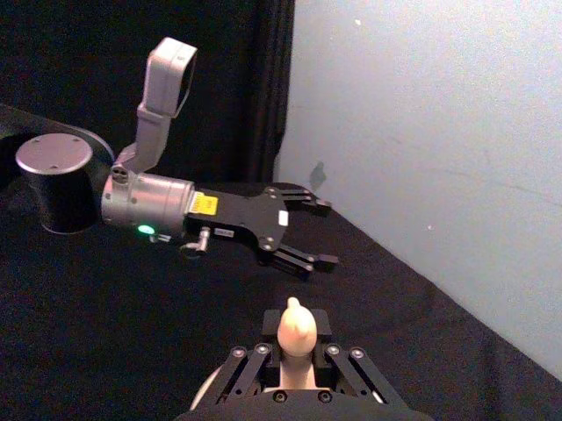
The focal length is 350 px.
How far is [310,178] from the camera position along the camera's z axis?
840mm

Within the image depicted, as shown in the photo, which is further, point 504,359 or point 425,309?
point 425,309

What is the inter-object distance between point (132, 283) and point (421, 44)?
1.747 ft

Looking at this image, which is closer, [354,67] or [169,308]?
[169,308]

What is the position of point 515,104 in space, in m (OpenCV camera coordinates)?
(0.280, -0.125, 0.404)

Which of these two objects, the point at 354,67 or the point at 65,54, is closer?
the point at 354,67

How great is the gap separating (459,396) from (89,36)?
2.909 ft

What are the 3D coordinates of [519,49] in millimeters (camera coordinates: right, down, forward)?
(278, -187, 397)

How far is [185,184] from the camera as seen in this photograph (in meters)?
0.33

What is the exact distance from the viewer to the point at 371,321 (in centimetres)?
41.8

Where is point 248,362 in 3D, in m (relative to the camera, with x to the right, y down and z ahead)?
(-0.011, 0.054, 0.123)

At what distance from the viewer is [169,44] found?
0.23 m

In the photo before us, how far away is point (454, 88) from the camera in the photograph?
475 millimetres

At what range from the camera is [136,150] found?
10.92 inches

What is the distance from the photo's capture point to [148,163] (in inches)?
11.39

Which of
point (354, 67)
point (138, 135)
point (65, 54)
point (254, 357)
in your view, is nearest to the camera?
point (254, 357)

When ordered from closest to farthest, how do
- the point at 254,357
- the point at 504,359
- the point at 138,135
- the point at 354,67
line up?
the point at 254,357 → the point at 138,135 → the point at 504,359 → the point at 354,67

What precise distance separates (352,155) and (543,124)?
34.0 centimetres

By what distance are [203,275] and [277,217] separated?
0.568ft

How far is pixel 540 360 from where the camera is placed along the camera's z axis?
0.40 metres

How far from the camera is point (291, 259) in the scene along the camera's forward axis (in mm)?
316

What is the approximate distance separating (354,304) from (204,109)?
2.107ft

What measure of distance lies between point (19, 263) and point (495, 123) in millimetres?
610
